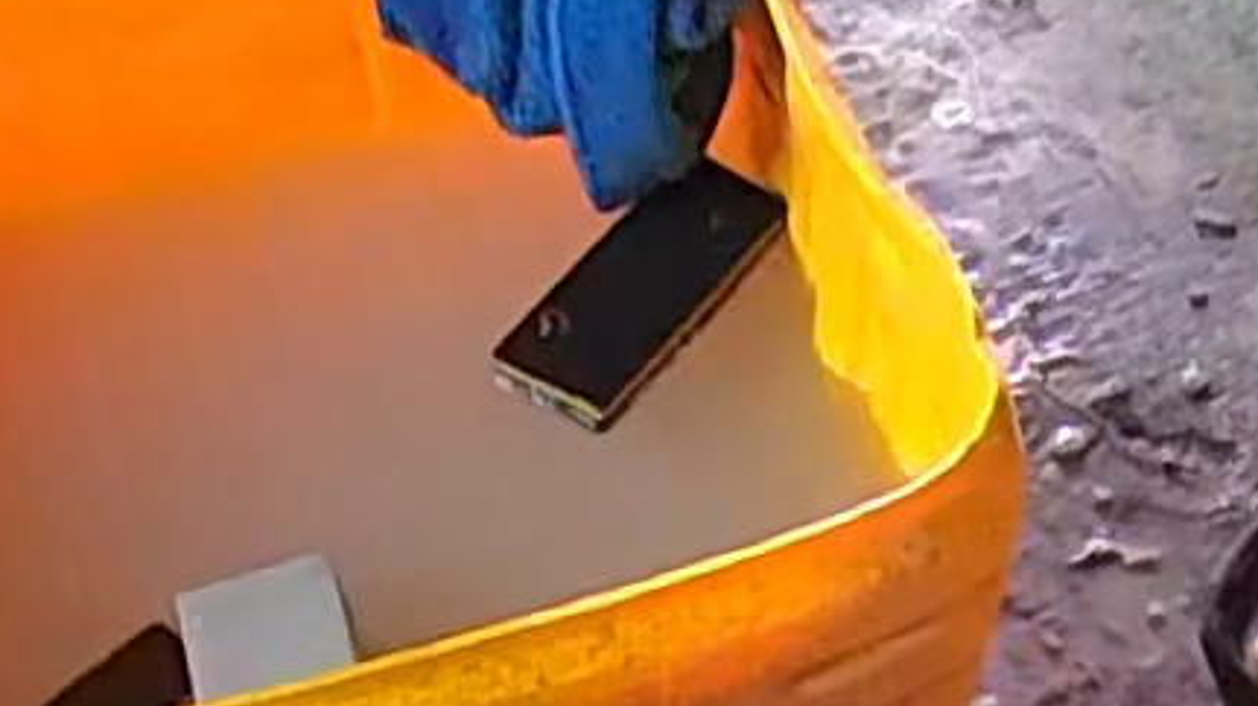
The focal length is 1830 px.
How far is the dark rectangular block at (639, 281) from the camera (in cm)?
52.3
